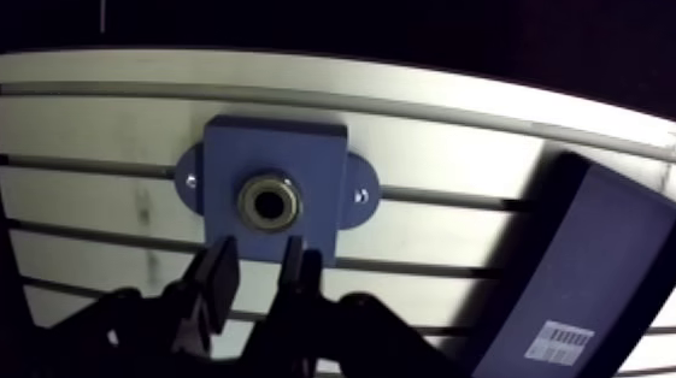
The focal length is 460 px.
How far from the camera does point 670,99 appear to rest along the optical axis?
0.24 meters

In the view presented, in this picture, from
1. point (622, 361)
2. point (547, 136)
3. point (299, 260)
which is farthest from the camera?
point (622, 361)

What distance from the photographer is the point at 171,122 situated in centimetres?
25.5

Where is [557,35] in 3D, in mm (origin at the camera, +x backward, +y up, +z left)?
(-235, 90, -126)

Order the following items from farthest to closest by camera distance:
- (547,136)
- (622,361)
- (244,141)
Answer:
(622,361), (547,136), (244,141)

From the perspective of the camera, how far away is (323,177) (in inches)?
9.46

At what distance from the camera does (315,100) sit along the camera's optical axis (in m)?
0.26

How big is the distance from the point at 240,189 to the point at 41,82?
0.16 meters

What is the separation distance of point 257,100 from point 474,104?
12.2 centimetres

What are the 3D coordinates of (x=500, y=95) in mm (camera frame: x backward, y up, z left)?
(-247, 54, -92)

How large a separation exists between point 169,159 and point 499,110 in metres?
0.20

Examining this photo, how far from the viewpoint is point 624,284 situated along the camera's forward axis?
0.943ft

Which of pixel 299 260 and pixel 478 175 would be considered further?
pixel 478 175

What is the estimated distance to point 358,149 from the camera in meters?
0.26

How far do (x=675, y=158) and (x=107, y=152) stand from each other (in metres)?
0.38

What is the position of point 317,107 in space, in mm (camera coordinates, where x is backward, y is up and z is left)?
(-253, 45, 11)

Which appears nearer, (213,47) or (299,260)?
(299,260)

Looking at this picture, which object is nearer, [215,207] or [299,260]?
[299,260]

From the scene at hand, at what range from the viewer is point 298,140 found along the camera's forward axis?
23.4cm

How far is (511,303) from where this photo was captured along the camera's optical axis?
0.27 meters

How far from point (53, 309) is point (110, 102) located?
0.594 feet

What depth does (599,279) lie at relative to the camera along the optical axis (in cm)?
28.6

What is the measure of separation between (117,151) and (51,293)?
141 millimetres
